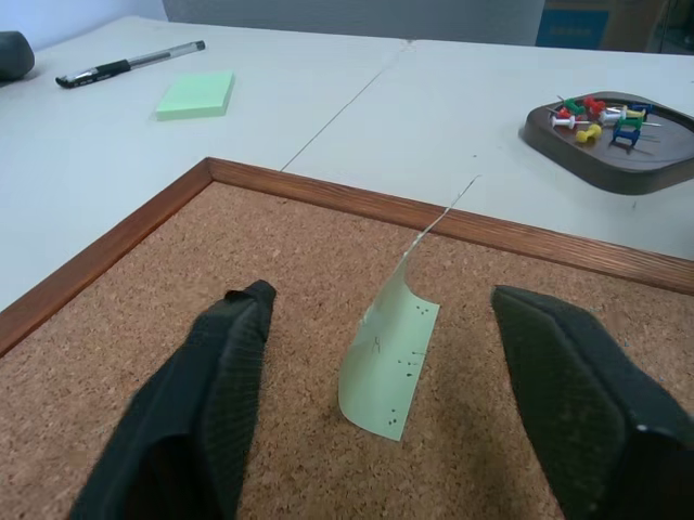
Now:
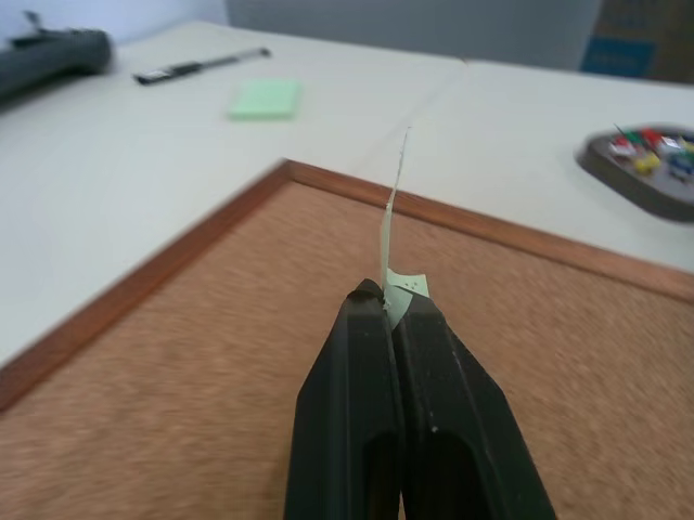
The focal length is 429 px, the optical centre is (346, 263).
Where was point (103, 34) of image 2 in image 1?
[18, 36]
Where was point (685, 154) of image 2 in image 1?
[627, 119]
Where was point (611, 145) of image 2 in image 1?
[552, 117]
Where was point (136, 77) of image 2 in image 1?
[58, 80]
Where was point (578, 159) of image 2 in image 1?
[522, 135]
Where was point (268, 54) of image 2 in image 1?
[204, 48]
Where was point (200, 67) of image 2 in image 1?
[128, 66]
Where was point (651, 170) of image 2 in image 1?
[593, 140]
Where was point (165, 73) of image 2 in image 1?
[90, 74]
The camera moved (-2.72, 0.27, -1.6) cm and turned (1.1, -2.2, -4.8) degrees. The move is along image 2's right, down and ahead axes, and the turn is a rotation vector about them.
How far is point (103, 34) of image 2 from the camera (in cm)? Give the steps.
Match in image 1: (18, 36)
Lens distortion: small
Without the rotation = (18, 36) rotated by (-1.1, 2.2, 4.8) degrees = (65, 27)
Disparity in x = 65 − 103 = -38 px
Pixels from centre = 65 − 346 = -281 px
Depth = (focal length × move right − pixels from centre × move ahead) / disparity = (429 × (-2.72) − (-281) × (-1.6)) / (-38) = (-1166.88 − 449.6) / (-38) = -1616.48 / (-38) = 42.5 cm
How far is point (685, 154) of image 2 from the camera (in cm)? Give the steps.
Match in image 1: (627, 119)
Lens distortion: too large to triangulate
Depth ≈ 26.6 cm
